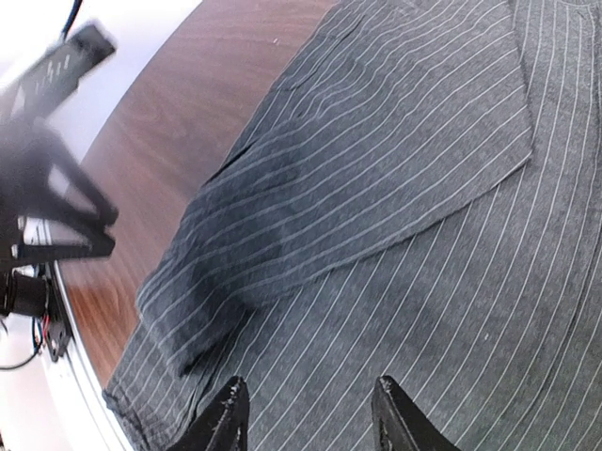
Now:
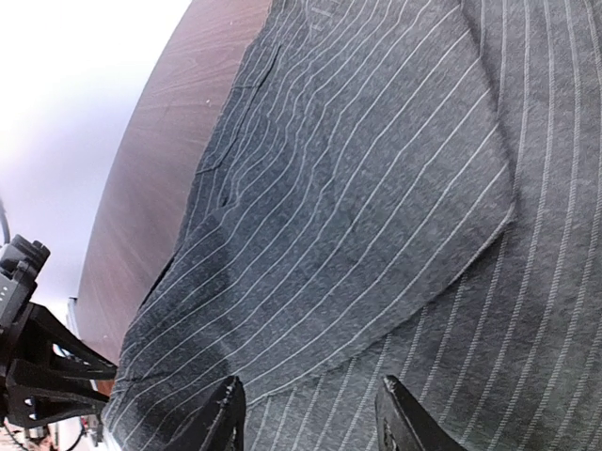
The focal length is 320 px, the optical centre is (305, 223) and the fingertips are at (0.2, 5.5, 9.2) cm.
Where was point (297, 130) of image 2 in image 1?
[387, 73]
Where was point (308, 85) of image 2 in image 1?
[401, 47]
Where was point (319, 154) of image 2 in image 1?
[405, 93]
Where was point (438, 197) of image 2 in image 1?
[489, 134]
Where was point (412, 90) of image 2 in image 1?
[479, 70]
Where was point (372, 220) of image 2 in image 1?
[442, 140]
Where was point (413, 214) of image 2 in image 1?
[471, 141]
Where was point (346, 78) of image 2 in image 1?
[433, 50]
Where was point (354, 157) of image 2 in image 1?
[435, 99]
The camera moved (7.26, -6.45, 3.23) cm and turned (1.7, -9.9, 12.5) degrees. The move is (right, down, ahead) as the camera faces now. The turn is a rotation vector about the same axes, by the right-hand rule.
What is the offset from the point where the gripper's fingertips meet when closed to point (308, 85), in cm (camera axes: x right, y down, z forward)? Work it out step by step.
Same point in image 1: (401, 47)
Lens distortion: too large to triangulate
Depth ~ 15.9 cm
Right of the camera ~ 0.1 cm
Down from the camera ~ -7.3 cm
From the fingertips = (right, down, depth) - fingertips = (0.1, -7.3, 15.9) - (0.2, 5.5, 9.2) = (-0.1, -12.8, 6.7) cm
If I closed now, would that point be between the fingertips? no
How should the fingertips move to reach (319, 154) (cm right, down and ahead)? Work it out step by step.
Same point in image 1: (405, 93)
Lens distortion: too large to triangulate
Depth ~ 15.1 cm
Right of the camera = (x - centre x) * depth / focal length = (319 - 305) * 15.1 / 320 = 0.7 cm
Down from the camera = (y - centre y) * depth / focal length = (154 - 223) * 15.1 / 320 = -3.3 cm
From the fingertips = (right, down, depth) - fingertips = (0.7, -3.3, 15.1) - (0.2, 5.5, 9.2) = (0.5, -8.8, 5.9) cm
If I closed now, would that point be between the fingertips? no
